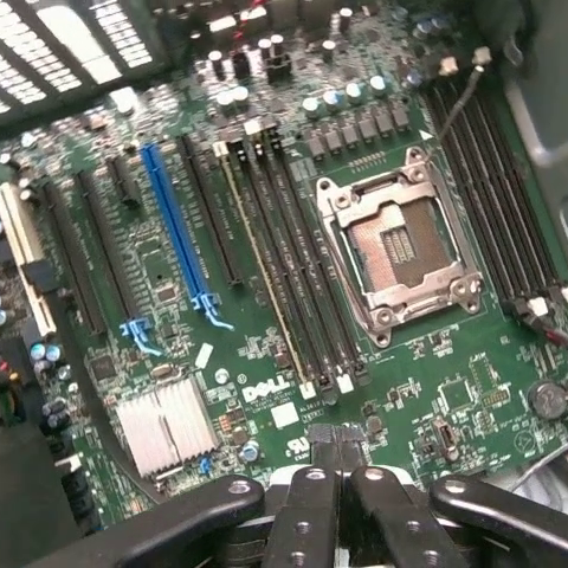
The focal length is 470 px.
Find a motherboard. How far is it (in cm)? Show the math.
Position in the image: (291, 236)
Edges: (32, 365), (537, 187)
Size in pixels = sqrt((537 - 32)**2 + (365 - 187)**2) = 535 px
Real size ~ 30.3 cm
Depth = focal length * real size / size in pixels = 470 * 30.3 / 535 = 26.6 cm
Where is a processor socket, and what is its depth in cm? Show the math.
Position in the image: (401, 251)
Edges: (373, 176), (424, 314)
Size in pixels = sqrt((424 - 373)**2 + (314 - 176)**2) = 147 px
Real size ~ 8.3 cm
Depth = focal length * real size / size in pixels = 470 * 8.3 / 147 = 26.5 cm
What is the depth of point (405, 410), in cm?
26.7
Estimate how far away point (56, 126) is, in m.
0.267
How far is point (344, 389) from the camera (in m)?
0.248
